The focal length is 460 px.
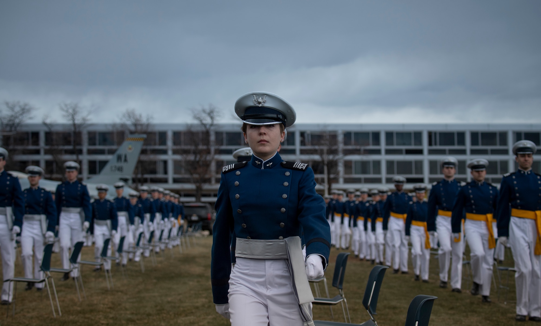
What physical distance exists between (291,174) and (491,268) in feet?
22.5

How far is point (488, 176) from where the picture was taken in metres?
53.2

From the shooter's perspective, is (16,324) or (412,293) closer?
(16,324)

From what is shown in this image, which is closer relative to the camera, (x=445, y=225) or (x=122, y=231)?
(x=445, y=225)

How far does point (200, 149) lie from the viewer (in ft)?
151

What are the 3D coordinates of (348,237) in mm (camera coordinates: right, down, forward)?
(3712, 3551, 22156)

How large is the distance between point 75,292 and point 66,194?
95.4 inches

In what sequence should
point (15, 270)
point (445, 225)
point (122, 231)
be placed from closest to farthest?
point (445, 225) < point (15, 270) < point (122, 231)

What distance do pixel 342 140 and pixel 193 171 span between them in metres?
15.6

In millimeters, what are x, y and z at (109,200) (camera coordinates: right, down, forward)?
(-4572, 1061, 13195)

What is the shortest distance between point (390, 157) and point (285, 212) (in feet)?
174

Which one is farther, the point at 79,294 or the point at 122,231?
the point at 122,231

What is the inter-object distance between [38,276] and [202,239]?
18911 mm

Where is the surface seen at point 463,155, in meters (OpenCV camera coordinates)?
(22.31, -0.88, 53.72)

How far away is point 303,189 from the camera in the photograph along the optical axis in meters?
3.10

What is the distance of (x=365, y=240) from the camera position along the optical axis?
17.1 metres

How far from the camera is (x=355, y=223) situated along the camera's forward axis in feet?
58.4

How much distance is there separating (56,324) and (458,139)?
5392cm

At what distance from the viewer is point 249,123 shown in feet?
10.6

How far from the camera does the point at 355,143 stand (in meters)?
50.6

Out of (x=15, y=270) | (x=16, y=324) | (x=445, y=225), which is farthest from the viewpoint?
(x=15, y=270)

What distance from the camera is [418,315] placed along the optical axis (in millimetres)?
3084

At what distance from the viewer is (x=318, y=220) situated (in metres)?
2.92
